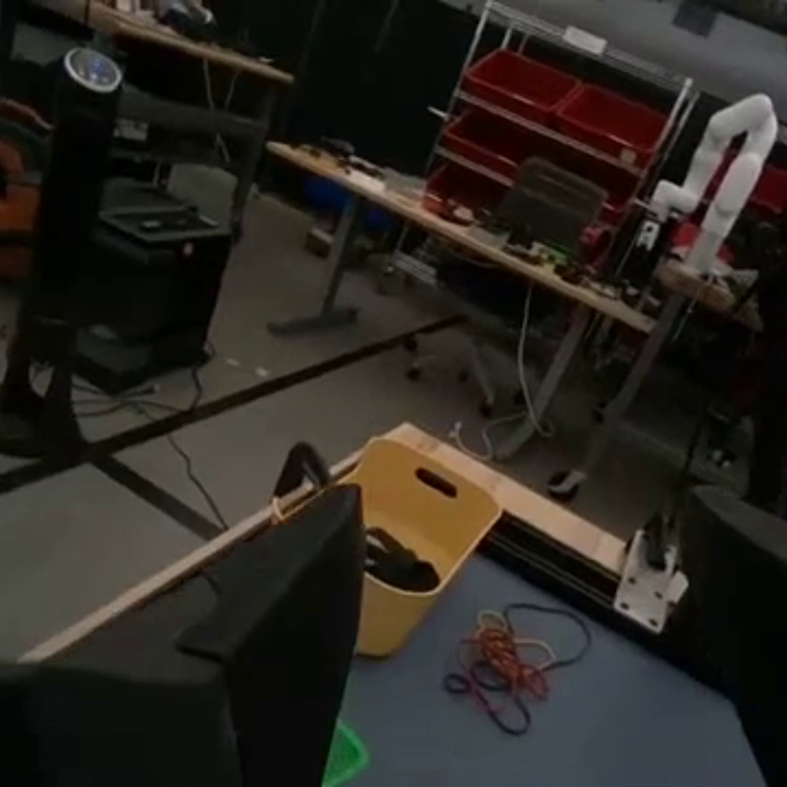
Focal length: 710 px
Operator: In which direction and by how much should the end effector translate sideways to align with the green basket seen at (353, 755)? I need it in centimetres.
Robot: Left 7.3 cm
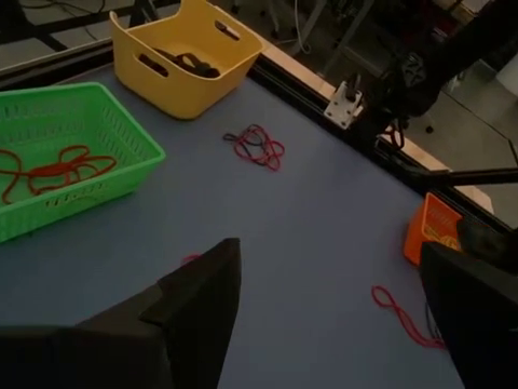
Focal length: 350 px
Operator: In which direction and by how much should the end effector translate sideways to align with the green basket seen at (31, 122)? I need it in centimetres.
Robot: Left 26.4 cm
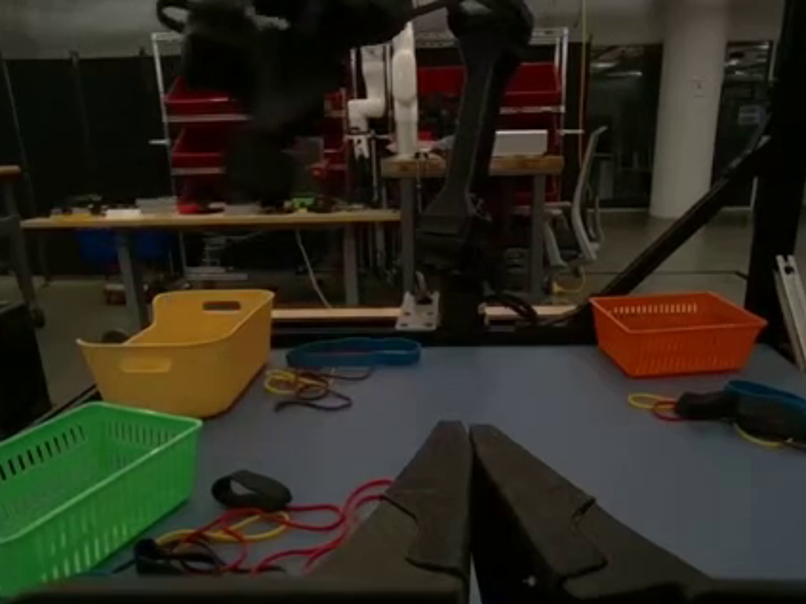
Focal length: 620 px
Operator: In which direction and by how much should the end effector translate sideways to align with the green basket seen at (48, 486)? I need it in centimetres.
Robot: Left 27.8 cm
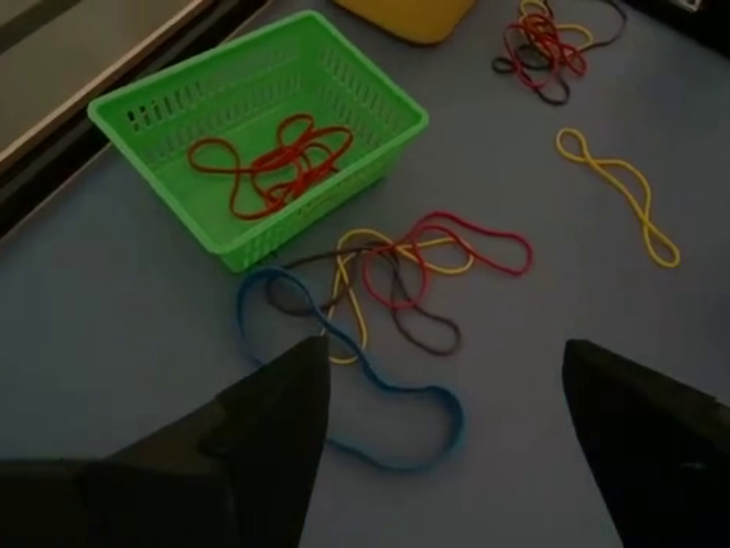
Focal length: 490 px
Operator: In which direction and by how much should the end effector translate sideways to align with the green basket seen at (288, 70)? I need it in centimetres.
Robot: Left 9.1 cm
